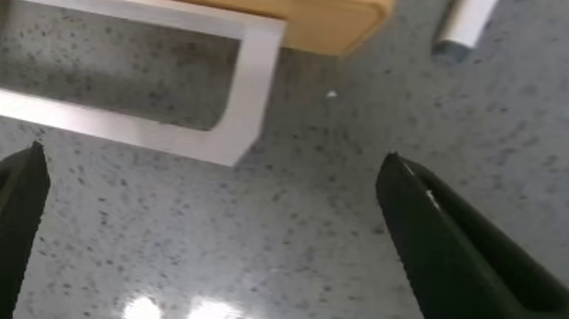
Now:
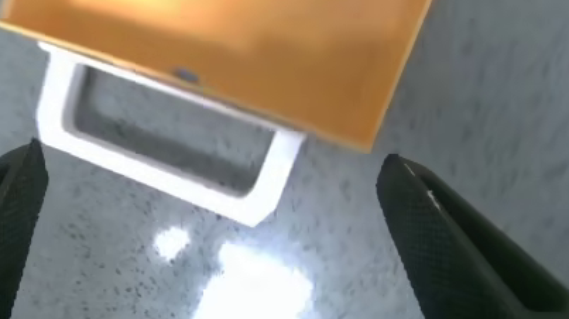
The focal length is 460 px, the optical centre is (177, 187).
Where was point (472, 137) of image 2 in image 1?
out of view
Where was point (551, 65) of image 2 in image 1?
hidden
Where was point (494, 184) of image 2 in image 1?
out of view
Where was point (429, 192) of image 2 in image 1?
on the gripper
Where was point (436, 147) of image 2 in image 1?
out of view
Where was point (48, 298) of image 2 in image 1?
out of view
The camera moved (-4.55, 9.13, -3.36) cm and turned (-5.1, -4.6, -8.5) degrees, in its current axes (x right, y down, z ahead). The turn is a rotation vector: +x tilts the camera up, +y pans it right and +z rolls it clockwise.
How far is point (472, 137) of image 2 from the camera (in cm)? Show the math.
Same point in image 1: out of view, so can't triangulate
Estimated depth ≈ 24.7 cm
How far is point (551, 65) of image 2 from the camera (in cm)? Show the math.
Same point in image 1: hidden, so can't triangulate
Estimated depth ≈ 23.5 cm
